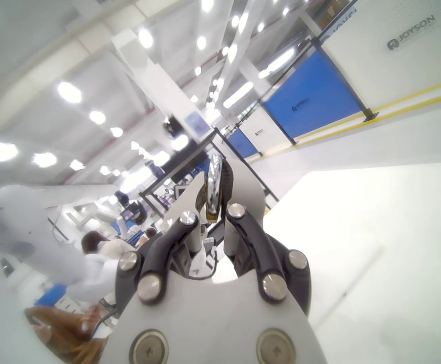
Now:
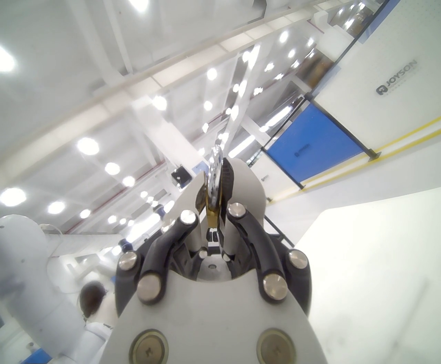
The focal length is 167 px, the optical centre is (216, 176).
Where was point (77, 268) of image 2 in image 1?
[77, 216]
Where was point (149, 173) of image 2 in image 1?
[138, 123]
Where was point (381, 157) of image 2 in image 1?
[377, 118]
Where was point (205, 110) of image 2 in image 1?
[198, 49]
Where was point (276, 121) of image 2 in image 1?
[278, 66]
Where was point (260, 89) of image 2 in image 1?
[264, 25]
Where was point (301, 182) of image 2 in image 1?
[295, 138]
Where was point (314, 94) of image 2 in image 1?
[322, 39]
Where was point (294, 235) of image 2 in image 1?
[280, 188]
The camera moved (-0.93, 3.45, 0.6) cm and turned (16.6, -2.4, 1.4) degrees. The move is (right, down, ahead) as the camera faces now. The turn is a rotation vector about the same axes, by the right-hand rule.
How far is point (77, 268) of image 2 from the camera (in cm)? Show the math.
In image 1: (77, 216)
Lens distortion: too large to triangulate
Depth by eye ~ 458.4 cm
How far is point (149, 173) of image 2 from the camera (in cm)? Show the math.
In image 1: (138, 123)
Lens distortion: small
Without the rotation = (138, 123) rotated by (-16.6, 2.4, -1.4) degrees = (149, 175)
Parallax in y = 175 - 173 = 2 px, too small to triangulate
Depth by eye ~ 544.2 cm
